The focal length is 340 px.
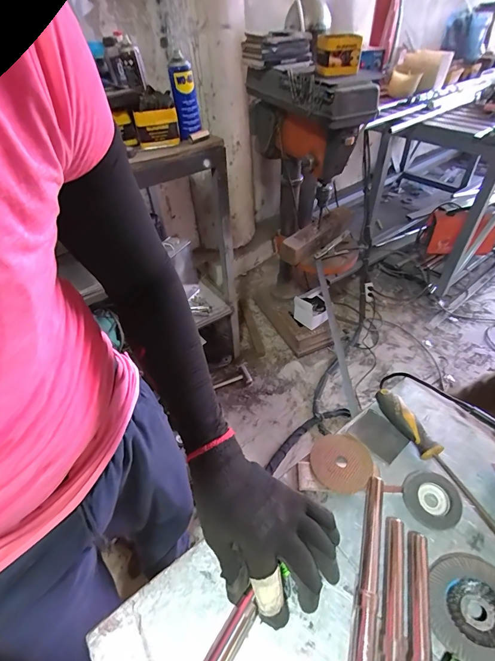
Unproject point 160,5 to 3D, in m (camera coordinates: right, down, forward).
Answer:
(-0.381, -1.425, 1.475)

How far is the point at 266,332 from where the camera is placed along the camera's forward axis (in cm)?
192.0

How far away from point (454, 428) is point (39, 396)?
53.9 cm

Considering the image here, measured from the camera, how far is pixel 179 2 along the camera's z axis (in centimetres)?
145.3

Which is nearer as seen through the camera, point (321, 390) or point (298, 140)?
point (298, 140)

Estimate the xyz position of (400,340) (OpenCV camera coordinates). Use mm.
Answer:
(836, 54, 1842)

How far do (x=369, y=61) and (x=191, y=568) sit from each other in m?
2.315

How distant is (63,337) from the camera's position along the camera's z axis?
0.328 meters

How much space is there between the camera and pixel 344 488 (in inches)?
17.39

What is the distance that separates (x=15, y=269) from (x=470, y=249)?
2101mm

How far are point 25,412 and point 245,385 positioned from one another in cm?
140.2

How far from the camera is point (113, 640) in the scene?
34.7cm

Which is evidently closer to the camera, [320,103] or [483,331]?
[320,103]

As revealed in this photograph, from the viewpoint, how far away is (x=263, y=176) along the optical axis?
233.1cm

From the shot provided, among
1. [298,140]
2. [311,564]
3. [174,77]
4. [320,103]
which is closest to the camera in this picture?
[311,564]

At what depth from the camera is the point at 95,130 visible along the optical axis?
0.253m

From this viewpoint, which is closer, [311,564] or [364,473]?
[311,564]

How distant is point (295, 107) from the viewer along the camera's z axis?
115.7 centimetres

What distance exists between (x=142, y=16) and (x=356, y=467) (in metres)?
2.014

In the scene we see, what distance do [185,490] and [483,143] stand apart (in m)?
1.790

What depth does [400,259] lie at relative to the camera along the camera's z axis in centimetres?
204.5

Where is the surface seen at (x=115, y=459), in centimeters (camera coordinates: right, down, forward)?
(-17.4, 17.0, 44.3)

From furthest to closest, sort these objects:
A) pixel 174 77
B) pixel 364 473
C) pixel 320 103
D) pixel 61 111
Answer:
pixel 320 103, pixel 174 77, pixel 364 473, pixel 61 111
